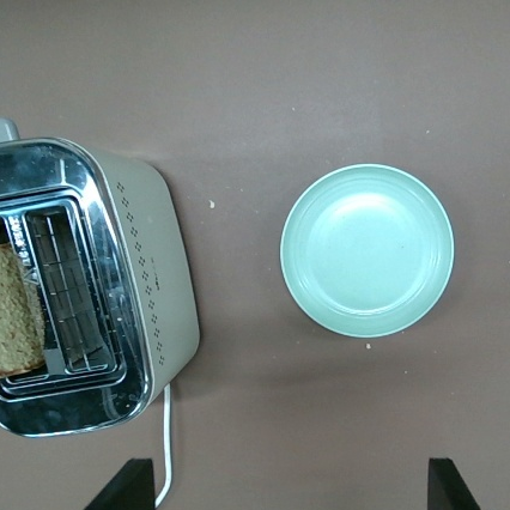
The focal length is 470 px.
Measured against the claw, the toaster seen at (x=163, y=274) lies left.
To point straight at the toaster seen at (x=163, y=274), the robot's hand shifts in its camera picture up.
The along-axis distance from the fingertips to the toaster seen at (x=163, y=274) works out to 29.6cm.
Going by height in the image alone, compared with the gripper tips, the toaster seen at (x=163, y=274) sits higher.
